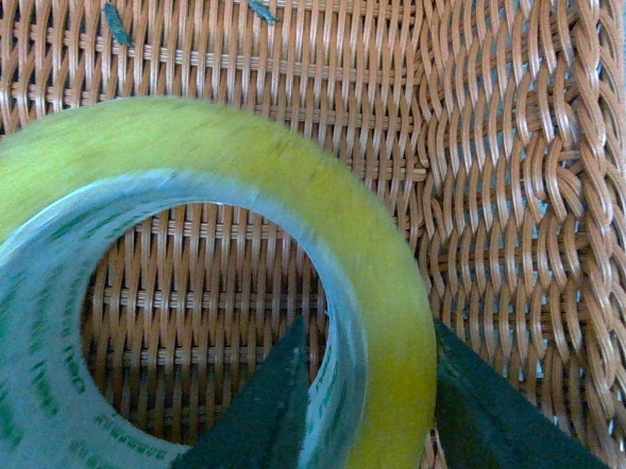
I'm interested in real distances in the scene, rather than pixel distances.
Question: From pixel (479, 11), how far is pixel (2, 239)?
Answer: 14.7 cm

Question: Which is closest to the camera between pixel (2, 239) and pixel (371, 158)?
Answer: Pixel (2, 239)

Question: Let me know the depth of pixel (479, 11).
Answer: 13.7 cm

Question: Give me the range from the camera to pixel (43, 248).
Answer: 8.9 cm

Question: Estimate how far pixel (43, 248) lies from pixel (461, 99) in the physical scene.
Answer: 12.8 cm

Question: Report the point-to-point distance between pixel (116, 266) and pixel (371, 158).
Answer: 9.5 cm

